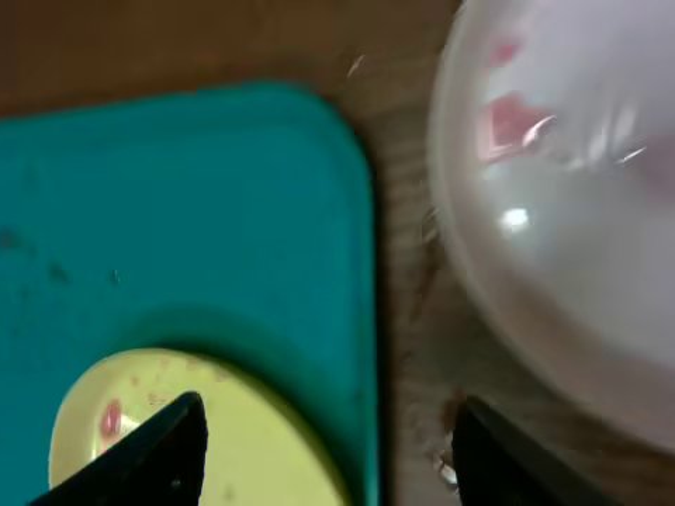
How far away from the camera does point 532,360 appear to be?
167 mm

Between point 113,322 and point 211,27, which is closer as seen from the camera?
point 211,27

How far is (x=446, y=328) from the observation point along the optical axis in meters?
0.18

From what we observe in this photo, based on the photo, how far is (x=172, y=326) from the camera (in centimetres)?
23.0

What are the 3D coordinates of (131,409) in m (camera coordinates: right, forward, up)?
(-0.112, 0.245, -0.085)

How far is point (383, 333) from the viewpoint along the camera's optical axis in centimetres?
18.9

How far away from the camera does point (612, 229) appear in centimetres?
15.2

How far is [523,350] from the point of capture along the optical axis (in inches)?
6.61

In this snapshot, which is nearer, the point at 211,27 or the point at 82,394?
the point at 211,27

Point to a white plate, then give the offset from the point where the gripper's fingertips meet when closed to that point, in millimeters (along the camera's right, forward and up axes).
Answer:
(613, 211), offset (93, 57, 48)

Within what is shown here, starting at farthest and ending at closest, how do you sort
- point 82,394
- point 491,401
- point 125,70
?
point 82,394 → point 125,70 → point 491,401

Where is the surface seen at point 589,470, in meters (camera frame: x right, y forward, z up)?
(0.090, 0.164, -0.078)

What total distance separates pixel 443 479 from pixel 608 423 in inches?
2.60

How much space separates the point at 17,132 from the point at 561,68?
0.28 meters

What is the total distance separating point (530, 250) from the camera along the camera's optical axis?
16.3 centimetres

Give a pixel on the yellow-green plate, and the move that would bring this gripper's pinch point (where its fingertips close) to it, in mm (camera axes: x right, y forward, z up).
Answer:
(251,453), offset (-39, 122, -62)

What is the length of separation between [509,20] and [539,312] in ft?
0.34

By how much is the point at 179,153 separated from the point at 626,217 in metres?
0.18

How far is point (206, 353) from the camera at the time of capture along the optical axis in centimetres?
22.3
